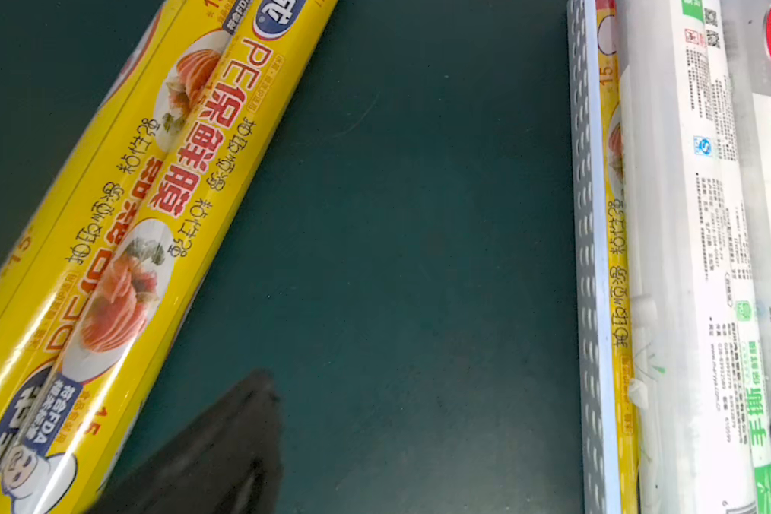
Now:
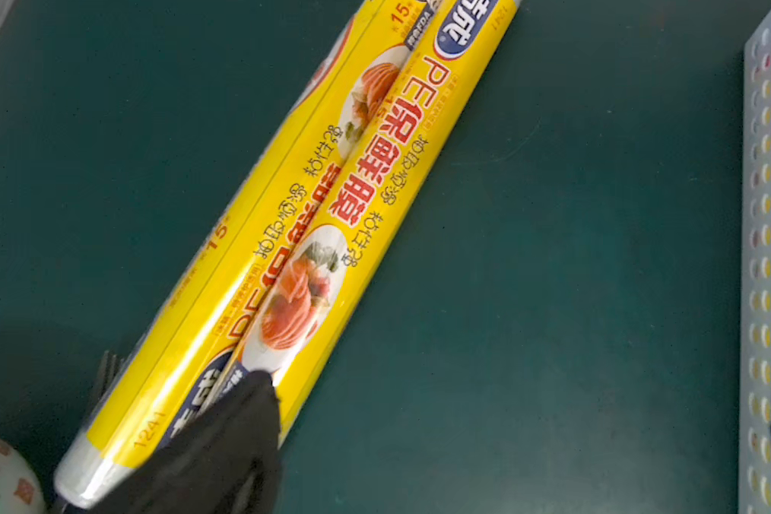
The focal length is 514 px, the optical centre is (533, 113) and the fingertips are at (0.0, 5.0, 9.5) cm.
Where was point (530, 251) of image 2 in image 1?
[377, 217]
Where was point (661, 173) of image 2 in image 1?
[499, 128]
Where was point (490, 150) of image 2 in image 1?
[329, 125]
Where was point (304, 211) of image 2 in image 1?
[124, 210]
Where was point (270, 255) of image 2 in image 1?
[87, 260]
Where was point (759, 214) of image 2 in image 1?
[580, 150]
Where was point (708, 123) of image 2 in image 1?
[543, 78]
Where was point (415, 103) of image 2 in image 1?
[237, 86]
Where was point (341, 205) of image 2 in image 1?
[162, 197]
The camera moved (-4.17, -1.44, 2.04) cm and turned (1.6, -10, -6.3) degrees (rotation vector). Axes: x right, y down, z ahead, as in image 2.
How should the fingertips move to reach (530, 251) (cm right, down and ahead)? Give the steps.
In image 1: (377, 217)
Lens distortion: small
With the camera's turn undone = (377, 217) rotated by (-1.6, 10, 6.3) degrees = (459, 215)
Disparity in x = 459 - 530 = -71 px
Pixels from centre = 459 - 533 = -74 px
Depth = (focal length * move right - pixels from centre * move ahead) / disparity = (514 * (-4.17) - (-74) * 2.04) / (-71) = (-2143.38 - (-150.96)) / (-71) = -1992.42 / (-71) = 28.1 cm
Right of the camera ~ -0.2 cm
Down from the camera ~ 7.0 cm
From the fingertips = (right, down, depth) - fingertips = (-0.2, 7.0, 28.1) - (0.0, 5.0, 9.5) = (-0.2, 2.0, 18.6) cm
Would closing now pinch that exact spot? no
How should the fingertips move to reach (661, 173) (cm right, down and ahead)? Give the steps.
In image 1: (499, 128)
Lens distortion: small
With the camera's turn undone = (499, 128) rotated by (-1.6, 10, 6.3) degrees = (587, 144)
Disparity in x = 587 - 661 = -74 px
Pixels from centre = 587 - 533 = 54 px
Depth = (focal length * move right - pixels from centre * move ahead) / disparity = (514 * (-4.17) - 54 * 2.04) / (-74) = (-2143.38 - 110.16) / (-74) = -2253.54 / (-74) = 30.5 cm
Right of the camera ~ 7.6 cm
Down from the camera ~ 3.3 cm
From the fingertips = (right, down, depth) - fingertips = (7.6, 3.3, 30.5) - (0.0, 5.0, 9.5) = (7.6, -1.7, 21.0) cm
Would closing now pinch that exact spot? no
